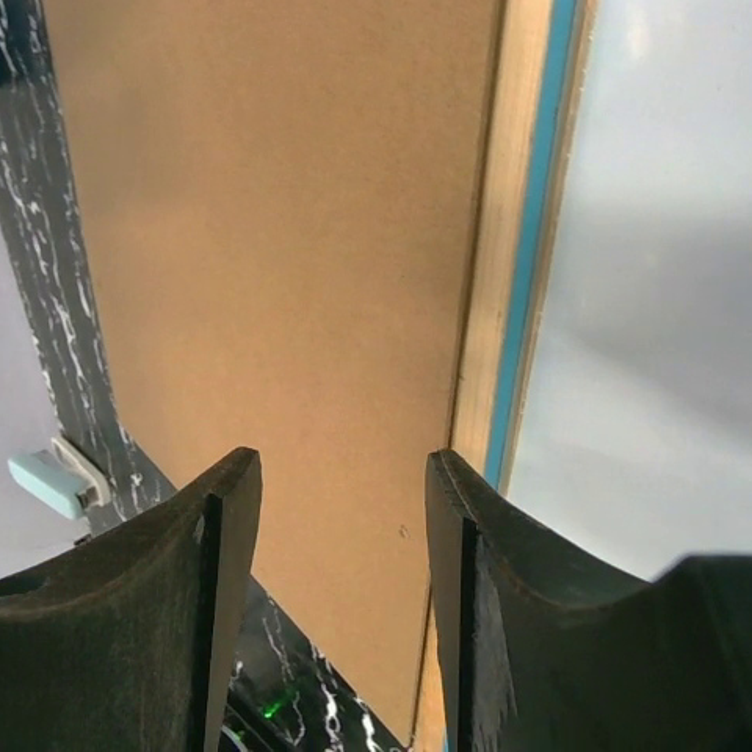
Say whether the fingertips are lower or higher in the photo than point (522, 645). higher
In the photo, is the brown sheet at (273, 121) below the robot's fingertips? no
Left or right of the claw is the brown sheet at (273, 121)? left
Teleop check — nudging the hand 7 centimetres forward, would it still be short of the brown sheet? yes
